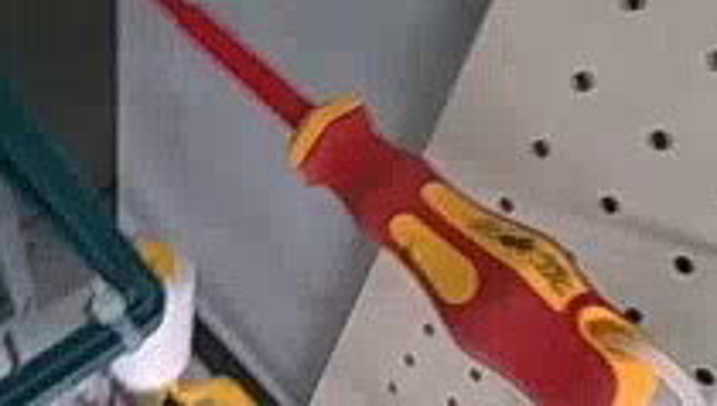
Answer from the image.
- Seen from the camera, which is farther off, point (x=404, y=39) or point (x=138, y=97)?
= point (x=138, y=97)
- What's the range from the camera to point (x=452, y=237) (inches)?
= 6.4
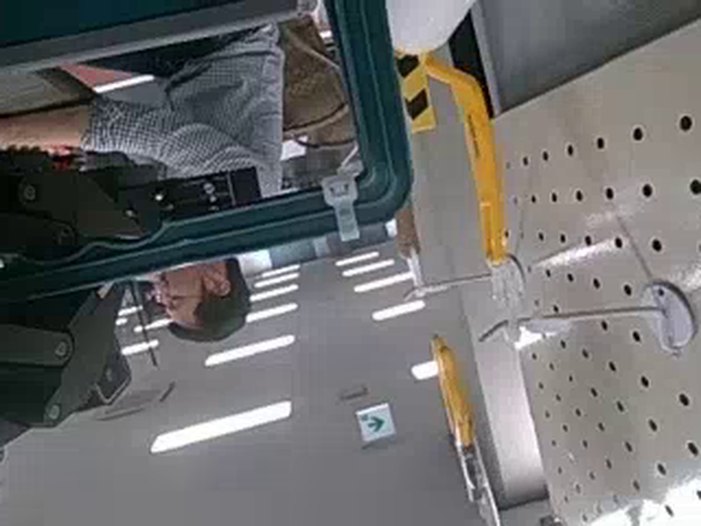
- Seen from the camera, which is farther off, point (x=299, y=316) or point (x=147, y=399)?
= point (x=299, y=316)
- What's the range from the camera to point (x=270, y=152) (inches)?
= 46.6
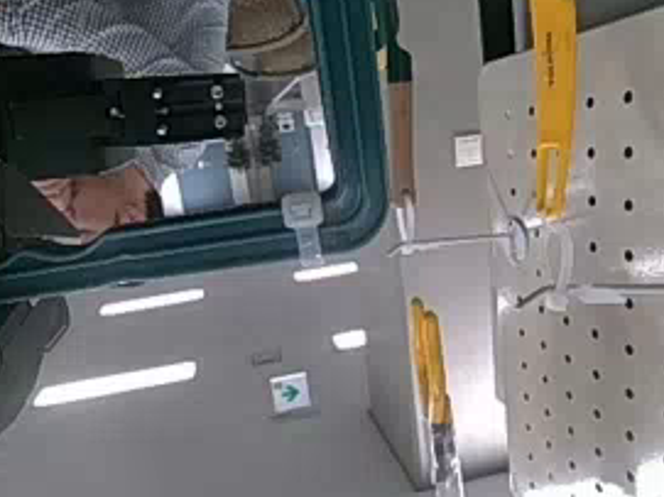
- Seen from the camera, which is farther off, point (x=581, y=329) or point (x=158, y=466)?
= point (x=158, y=466)
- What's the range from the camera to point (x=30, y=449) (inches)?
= 107.9
